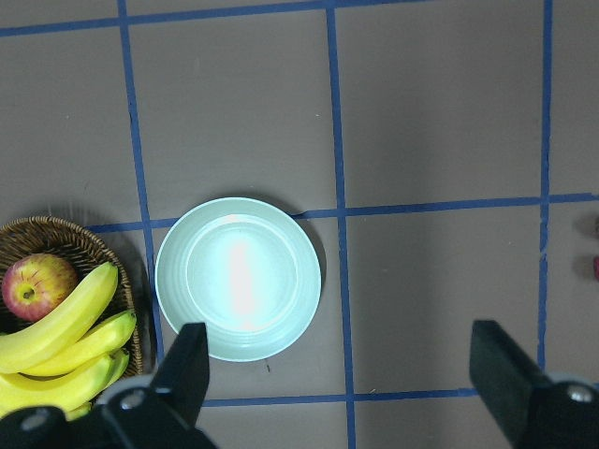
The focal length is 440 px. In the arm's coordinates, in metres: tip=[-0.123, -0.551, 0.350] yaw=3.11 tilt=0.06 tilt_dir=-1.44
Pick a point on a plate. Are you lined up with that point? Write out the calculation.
Plate: pixel (238, 270)
Going straight down, the gripper lands at: (327, 212)
Error right in the picture ≈ -0.107 m
Error up in the picture ≈ -0.070 m
Picture right, in the arm's axes = (cos(yaw), sin(yaw)) = (cos(3.11), sin(3.11)) = (-1.000, 0.032)
Picture up, in the arm's axes = (-sin(yaw), cos(yaw)) = (-0.032, -1.000)
Move = error right × picture right + error up × picture up = -0.107 × (-1.000, 0.032) + (-0.070) × (-0.032, -1.000) = (0.109, 0.067) m
New position = tip + move = (-0.123, -0.551) + (0.109, 0.067) = (-0.014, -0.484) m
Length of the move = √(0.109² + 0.067²) = 0.128 m
Lined up (within 0.02 m)? 0.128 ≥ 0.02, so no
